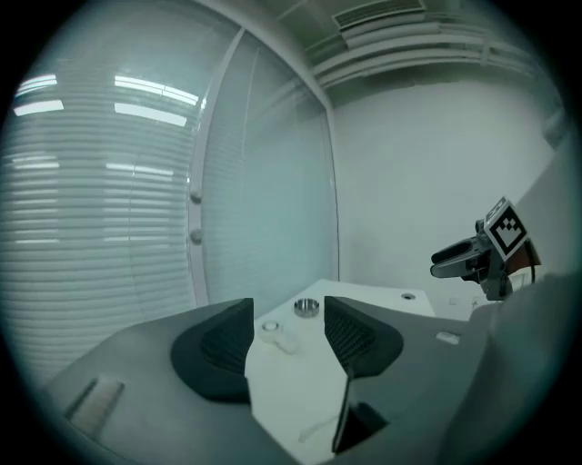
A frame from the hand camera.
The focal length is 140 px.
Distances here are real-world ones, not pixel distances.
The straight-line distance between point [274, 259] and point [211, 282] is 0.278 m.
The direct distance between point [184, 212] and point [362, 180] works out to 1.391 m.
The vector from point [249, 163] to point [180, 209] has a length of 0.313 m.
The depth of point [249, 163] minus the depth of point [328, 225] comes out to -0.554 m.
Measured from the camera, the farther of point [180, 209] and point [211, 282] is point [211, 282].
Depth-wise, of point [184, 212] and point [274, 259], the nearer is point [184, 212].
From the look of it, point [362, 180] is 1.198 m from the camera.
